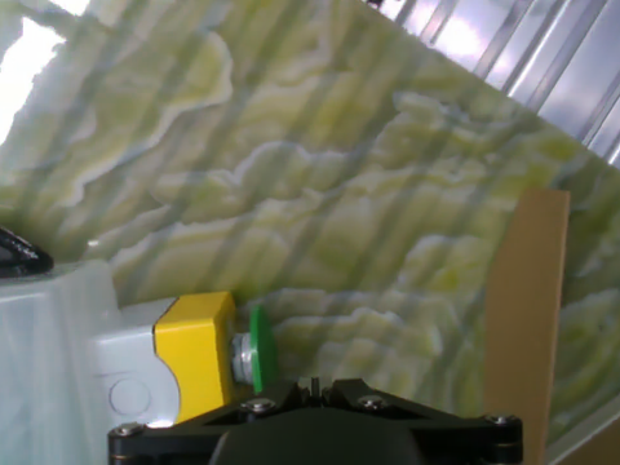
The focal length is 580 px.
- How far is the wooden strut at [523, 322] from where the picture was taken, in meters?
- Approximately 0.319 m
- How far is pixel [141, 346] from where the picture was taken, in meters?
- Approximately 0.304 m
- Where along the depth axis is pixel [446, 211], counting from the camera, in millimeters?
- Approximately 371 mm
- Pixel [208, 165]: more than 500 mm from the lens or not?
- No
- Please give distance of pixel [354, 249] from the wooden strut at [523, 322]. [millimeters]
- Approximately 111 mm
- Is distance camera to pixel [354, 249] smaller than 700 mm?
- Yes
